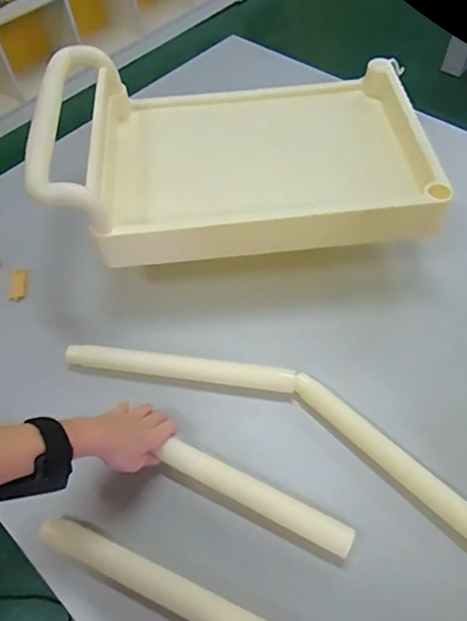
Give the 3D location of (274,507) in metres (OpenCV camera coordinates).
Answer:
(0.047, 0.225, 0.537)

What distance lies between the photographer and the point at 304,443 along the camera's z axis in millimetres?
600

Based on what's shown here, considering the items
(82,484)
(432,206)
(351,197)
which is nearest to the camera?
(82,484)

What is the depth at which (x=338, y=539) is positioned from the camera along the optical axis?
1.649ft

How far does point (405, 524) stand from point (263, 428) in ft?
0.656

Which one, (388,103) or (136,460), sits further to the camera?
(388,103)

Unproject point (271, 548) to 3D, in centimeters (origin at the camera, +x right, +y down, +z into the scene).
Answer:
(4.3, 27.0, 53.2)

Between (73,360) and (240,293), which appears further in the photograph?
(240,293)

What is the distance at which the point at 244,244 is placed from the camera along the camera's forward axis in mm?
648

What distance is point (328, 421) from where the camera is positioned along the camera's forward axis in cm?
59.4

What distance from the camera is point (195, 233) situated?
623 mm

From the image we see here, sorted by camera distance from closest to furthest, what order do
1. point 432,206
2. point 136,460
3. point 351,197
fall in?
point 136,460 < point 432,206 < point 351,197

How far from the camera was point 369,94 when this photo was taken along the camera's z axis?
783mm

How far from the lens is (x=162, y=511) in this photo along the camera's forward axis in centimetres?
56.1

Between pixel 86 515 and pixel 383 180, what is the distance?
0.605 metres

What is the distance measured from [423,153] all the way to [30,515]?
0.701 metres

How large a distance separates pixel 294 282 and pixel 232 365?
0.206 meters

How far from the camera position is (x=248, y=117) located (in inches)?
31.57

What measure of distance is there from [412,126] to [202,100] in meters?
0.352

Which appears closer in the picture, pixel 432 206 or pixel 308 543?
pixel 308 543

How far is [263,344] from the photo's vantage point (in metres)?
0.741

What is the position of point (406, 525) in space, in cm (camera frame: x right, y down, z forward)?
(18.7, 23.3, 51.0)

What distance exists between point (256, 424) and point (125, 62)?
2.487 meters
